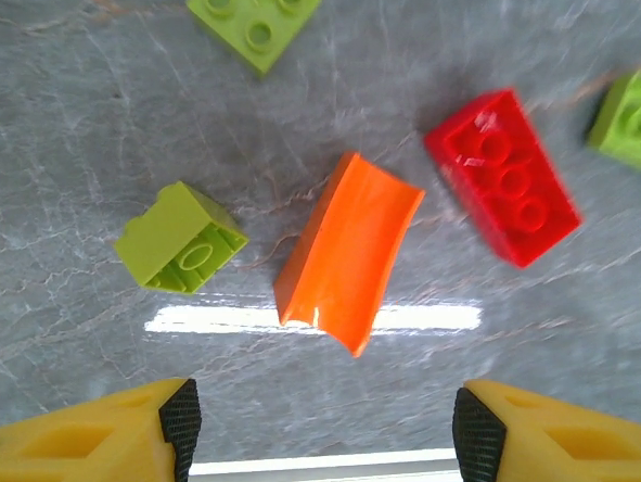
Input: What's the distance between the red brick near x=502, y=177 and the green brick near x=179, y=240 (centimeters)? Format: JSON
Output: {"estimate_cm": 12.0}
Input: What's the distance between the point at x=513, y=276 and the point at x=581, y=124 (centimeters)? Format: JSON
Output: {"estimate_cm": 7.3}
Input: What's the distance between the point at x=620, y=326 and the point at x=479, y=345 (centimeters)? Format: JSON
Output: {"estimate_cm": 7.7}
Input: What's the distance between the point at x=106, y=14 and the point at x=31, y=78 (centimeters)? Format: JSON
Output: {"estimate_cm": 3.4}
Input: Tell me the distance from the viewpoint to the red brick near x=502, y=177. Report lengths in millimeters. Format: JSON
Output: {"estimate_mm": 163}
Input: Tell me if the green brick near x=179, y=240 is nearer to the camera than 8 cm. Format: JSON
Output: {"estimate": false}
